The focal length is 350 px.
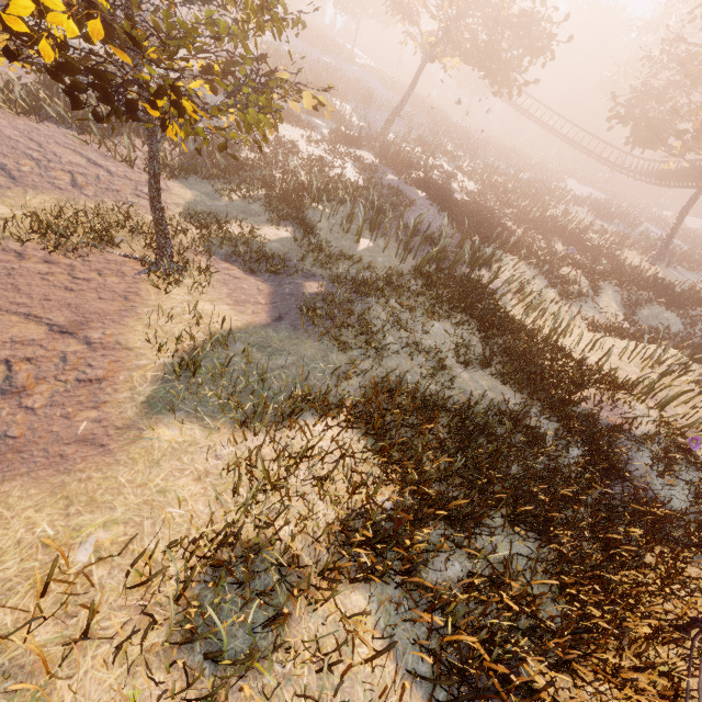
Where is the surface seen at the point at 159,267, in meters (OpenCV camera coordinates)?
(-4.01, -1.76, 7.35)

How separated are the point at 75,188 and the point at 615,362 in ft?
54.2

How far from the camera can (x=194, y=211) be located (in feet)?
30.5

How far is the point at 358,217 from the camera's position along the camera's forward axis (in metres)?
13.6

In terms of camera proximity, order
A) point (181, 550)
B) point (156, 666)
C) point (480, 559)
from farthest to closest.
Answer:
point (480, 559), point (181, 550), point (156, 666)

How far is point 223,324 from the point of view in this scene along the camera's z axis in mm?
6285

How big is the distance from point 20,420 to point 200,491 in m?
2.20

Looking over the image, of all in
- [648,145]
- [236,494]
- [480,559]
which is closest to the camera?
[236,494]

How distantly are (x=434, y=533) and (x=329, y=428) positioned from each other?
191 cm

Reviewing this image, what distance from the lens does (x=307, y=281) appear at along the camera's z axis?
880 centimetres

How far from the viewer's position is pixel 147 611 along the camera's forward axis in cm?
286

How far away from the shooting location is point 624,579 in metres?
5.63

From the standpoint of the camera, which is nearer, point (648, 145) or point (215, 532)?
point (215, 532)

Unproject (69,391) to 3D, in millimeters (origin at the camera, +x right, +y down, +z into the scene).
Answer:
(-3535, 503, 4410)

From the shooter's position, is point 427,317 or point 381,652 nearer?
point 381,652

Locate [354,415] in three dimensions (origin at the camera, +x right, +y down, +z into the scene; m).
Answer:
(0.06, 0.96, 5.25)

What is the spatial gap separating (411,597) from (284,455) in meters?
1.96

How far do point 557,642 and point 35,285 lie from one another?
926 centimetres

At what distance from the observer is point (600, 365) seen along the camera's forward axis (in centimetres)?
1020

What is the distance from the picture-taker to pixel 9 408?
4004 millimetres

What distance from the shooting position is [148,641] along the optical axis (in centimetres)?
271

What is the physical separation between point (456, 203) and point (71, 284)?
64.2ft

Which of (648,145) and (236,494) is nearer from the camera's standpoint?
(236,494)
